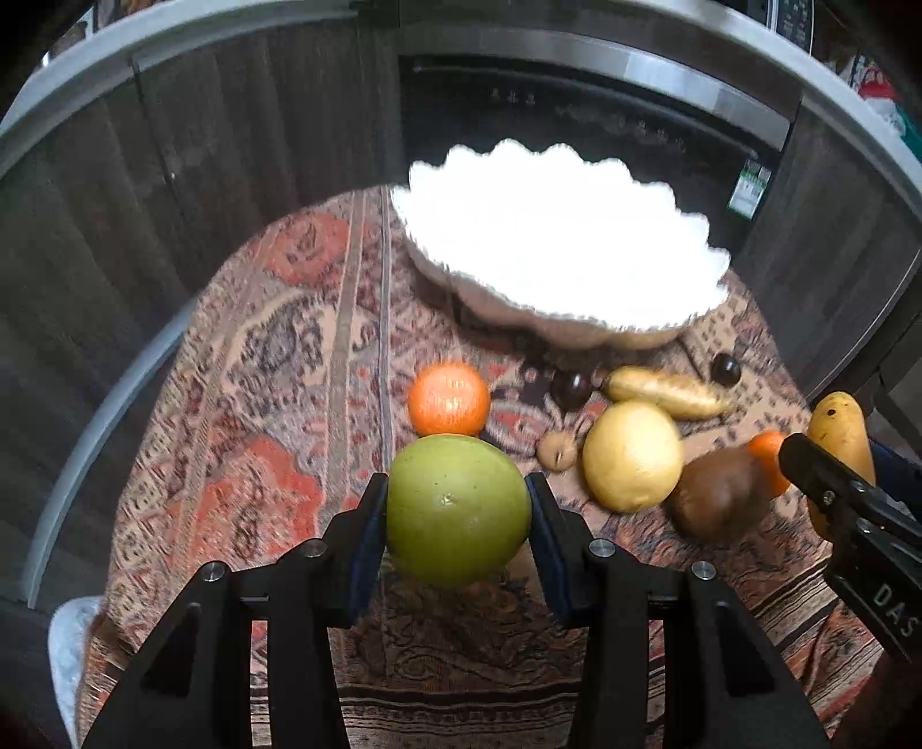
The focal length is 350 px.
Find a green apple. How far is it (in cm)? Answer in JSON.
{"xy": [459, 503], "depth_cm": 9.0}
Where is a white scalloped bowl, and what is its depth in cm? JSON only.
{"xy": [552, 243], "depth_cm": 30.8}
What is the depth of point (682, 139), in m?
0.306
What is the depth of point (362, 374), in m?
0.230
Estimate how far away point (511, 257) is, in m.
0.292
